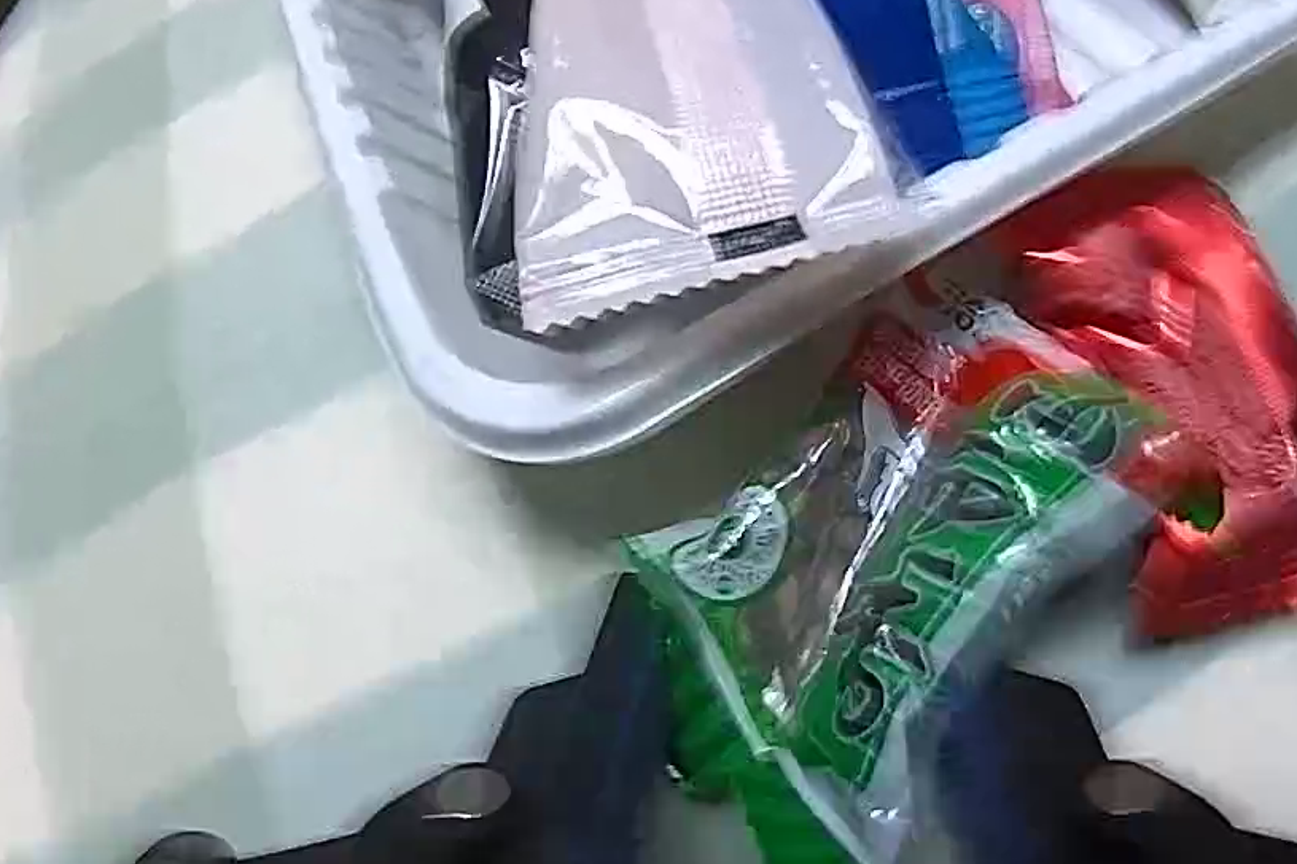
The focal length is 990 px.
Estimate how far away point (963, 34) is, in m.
0.132
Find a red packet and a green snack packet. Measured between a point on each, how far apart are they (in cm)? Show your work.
Red packet: at (1137, 266), depth ~ 12.8 cm
Green snack packet: at (968, 467), depth ~ 11.3 cm
Difference in the image plane ~ 3.6 cm
Depth difference = 12.8 - 11.3 = 1.5 cm
Straight-line distance = sqrt(difference in the image plane**2 + depth difference**2) = sqrt(3.6**2 + 1.5**2) = 3.9 cm
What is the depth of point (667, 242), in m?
0.105
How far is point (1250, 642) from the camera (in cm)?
11.6
